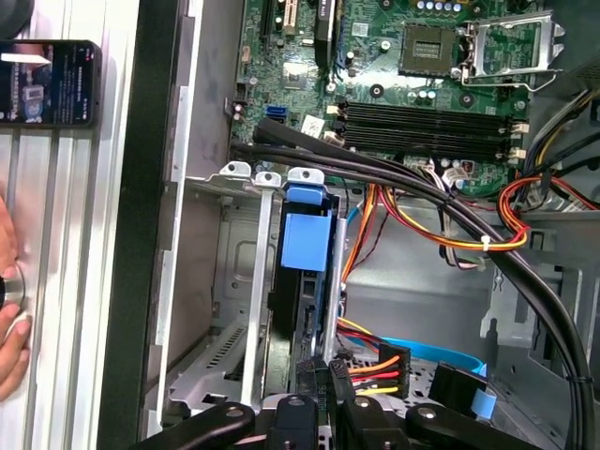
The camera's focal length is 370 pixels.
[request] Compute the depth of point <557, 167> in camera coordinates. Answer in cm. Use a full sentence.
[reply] Point <557, 167> sits 29.8 centimetres from the camera.
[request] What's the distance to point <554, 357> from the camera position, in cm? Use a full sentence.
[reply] Measured from the camera, point <554, 357> is 30.3 centimetres away.
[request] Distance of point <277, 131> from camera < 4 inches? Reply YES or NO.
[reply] NO
